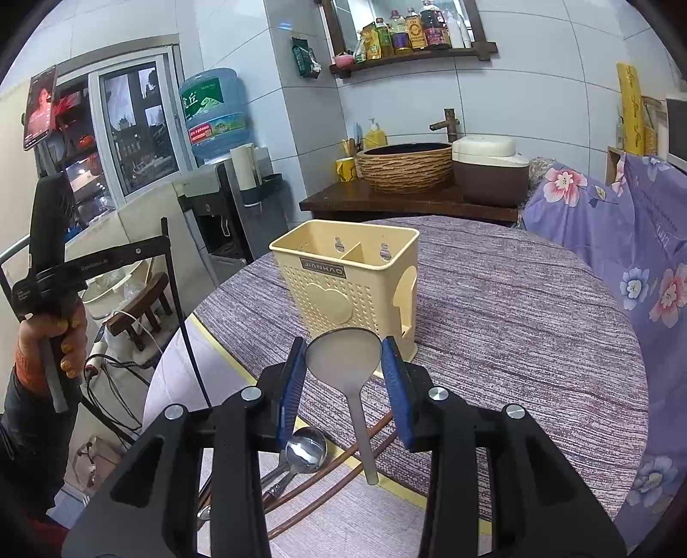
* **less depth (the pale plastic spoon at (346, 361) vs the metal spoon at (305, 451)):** The pale plastic spoon.
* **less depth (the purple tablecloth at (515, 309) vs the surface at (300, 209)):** The purple tablecloth at (515, 309).
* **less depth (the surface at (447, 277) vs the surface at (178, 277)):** The surface at (447, 277).
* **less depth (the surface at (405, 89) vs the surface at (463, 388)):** The surface at (463, 388).
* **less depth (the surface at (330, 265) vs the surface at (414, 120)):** The surface at (330, 265).
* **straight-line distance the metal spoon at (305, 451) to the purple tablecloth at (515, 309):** 32.2 centimetres.
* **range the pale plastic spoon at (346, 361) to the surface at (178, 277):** 123.9 centimetres.
